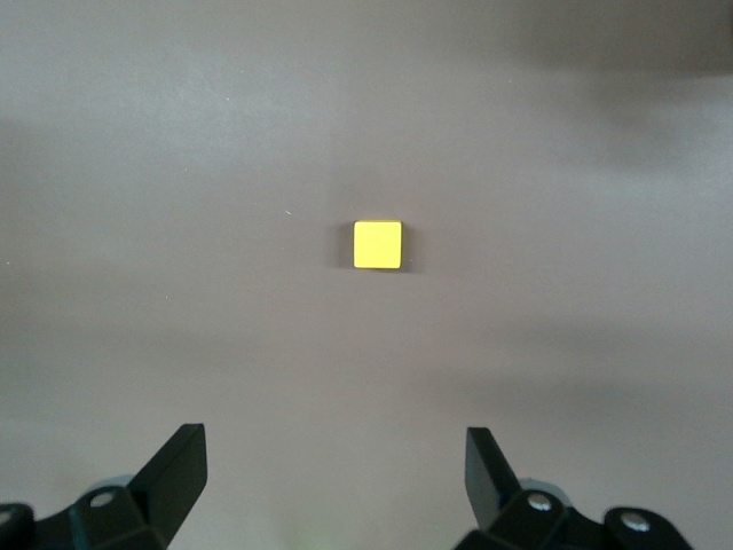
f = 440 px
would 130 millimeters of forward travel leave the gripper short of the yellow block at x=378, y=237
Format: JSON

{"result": true}

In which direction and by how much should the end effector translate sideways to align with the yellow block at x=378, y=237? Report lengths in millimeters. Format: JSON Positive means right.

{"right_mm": 24}

